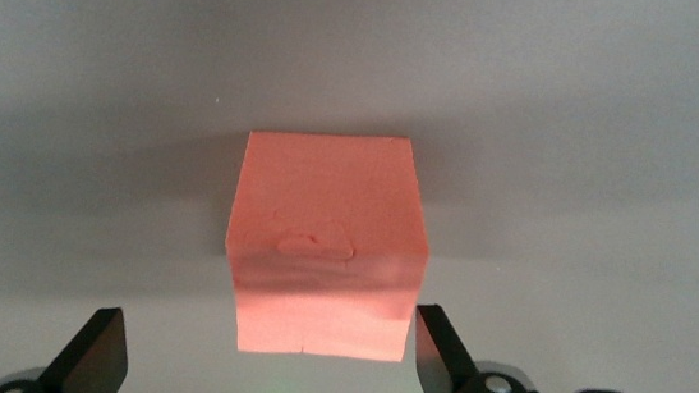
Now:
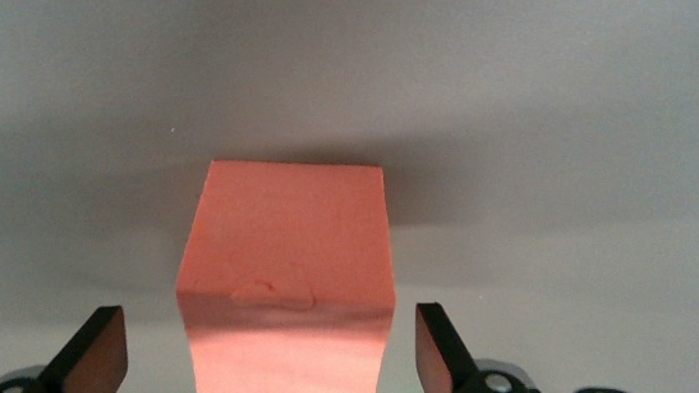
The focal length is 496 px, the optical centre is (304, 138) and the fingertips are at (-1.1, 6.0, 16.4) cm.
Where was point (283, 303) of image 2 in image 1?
[325, 254]
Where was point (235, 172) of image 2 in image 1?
[274, 141]
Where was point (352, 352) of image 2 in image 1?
[387, 304]
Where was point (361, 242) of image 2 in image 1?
[394, 202]
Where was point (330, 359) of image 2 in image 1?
[365, 311]
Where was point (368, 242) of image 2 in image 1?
[401, 202]
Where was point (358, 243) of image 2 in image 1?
[391, 203]
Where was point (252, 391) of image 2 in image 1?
[289, 344]
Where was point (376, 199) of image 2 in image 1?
[406, 165]
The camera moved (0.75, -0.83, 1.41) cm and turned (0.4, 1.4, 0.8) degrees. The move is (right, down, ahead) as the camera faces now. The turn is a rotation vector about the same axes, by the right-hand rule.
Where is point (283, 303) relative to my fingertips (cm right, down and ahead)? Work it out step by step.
Match in image 1: (325, 254)
Lens distortion: small
With the camera's turn undone = (325, 254) rotated by (-0.4, -1.4, -0.8) degrees = (315, 257)
Parallax in y = 257 − 303 = -46 px
Pixels from centre = 257 − 138 = 119 px
Depth = (focal length × move down − pixels from centre × move ahead) / parallax = (496 × (-0.83) − 119 × 1.41) / (-46) = (-411.68 − 167.79) / (-46) = -579.47 / (-46) = 12.6 cm
Right of the camera = (x − centre x) × depth / focal length = (283 − 304) × 12.6 / 496 = -0.5 cm
Down from the camera = (y − centre y) × depth / focal length = (303 − 138) × 12.6 / 496 = 4.2 cm
Offset = (right, down, depth) − fingertips = (-0.5, 4.2, 12.6) − (-1.1, 6.0, 16.4) = (0.6, -1.8, -3.8) cm
Between the fingers? no
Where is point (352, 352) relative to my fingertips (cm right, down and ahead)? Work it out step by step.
Match in image 1: (387, 304)
Lens distortion: small
With the camera's turn undone = (387, 304) rotated by (-0.4, -1.4, -0.8) degrees = (377, 306)
Parallax in y = 306 − 352 = -46 px
Pixels from centre = 306 − 138 = 168 px
Depth = (focal length × move down − pixels from centre × move ahead) / parallax = (496 × (-0.83) − 168 × 1.41) / (-46) = (-411.68 − 236.88) / (-46) = -648.56 / (-46) = 14.1 cm
Right of the camera = (x − centre x) × depth / focal length = (352 − 304) × 14.1 / 496 = 1.4 cm
Down from the camera = (y − centre y) × depth / focal length = (352 − 138) × 14.1 / 496 = 6.1 cm
Offset = (right, down, depth) − fingertips = (1.4, 6.1, 14.1) − (-1.1, 6.0, 16.4) = (2.5, 0.1, -2.3) cm
Between the fingers? maybe
